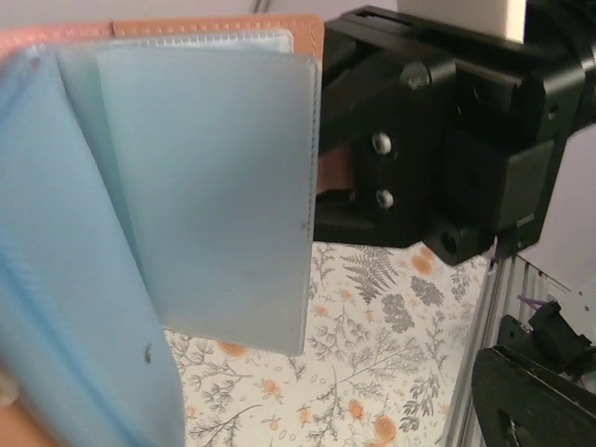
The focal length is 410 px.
Q1. what depth is the point at (321, 139) at
(Unit: cm) Answer in JSON.
A1. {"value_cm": 11.9}

Q2. From the camera's point of view, is the point at (365, 344) or the point at (286, 289) farther away? Answer in JSON.
A2. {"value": "point at (365, 344)"}

Q3. The point at (195, 409) and the point at (506, 61): which one is nearer to the camera? Answer in JSON.
A3. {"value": "point at (506, 61)"}

Q4. From the camera, how far is the point at (409, 51)? (Unit: cm) Answer in JSON.
A4. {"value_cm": 11.8}

Q5. How far off is the point at (484, 157) from whoever took this picture? (Unit: cm) Answer in JSON.
A5. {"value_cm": 11.6}

Q6. What's the as-the-crow-flies distance from the point at (195, 409) to the point at (321, 139)? (Unit: cm) Answer in JSON.
A6. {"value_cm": 37.1}

